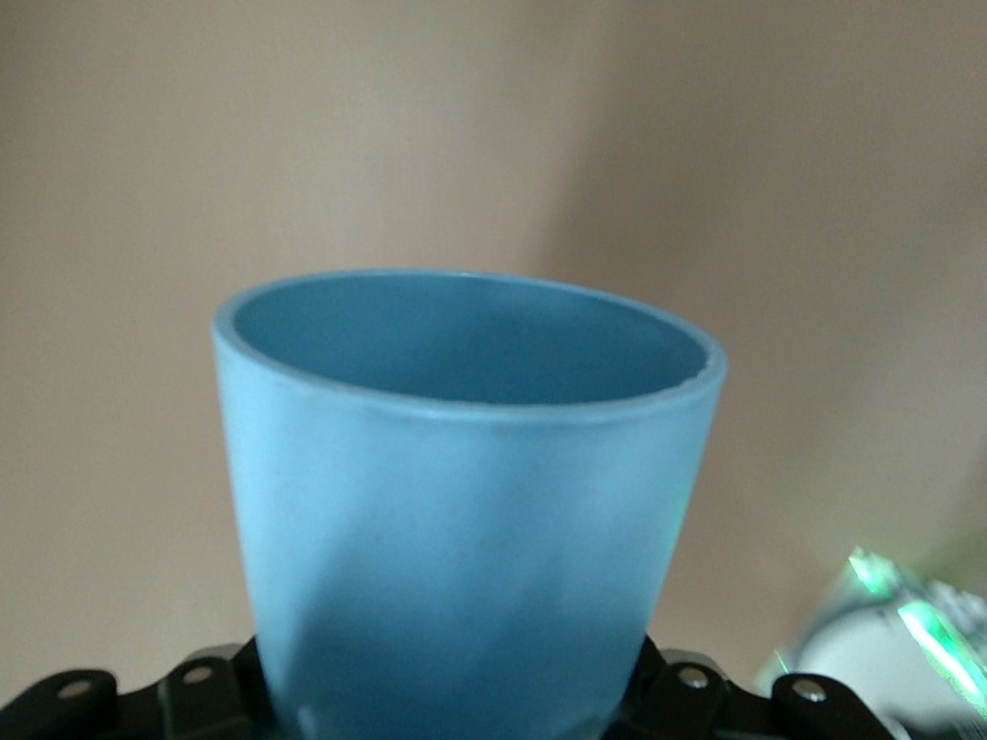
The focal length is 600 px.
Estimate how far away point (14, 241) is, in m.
0.454
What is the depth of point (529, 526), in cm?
8.2
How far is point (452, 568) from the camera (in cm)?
8.4
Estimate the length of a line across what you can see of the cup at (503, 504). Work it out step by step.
True size ≈ 7.6 cm
Opposite edges: (235, 504), (687, 504)
Apparent size = 687 - 235 = 452 px
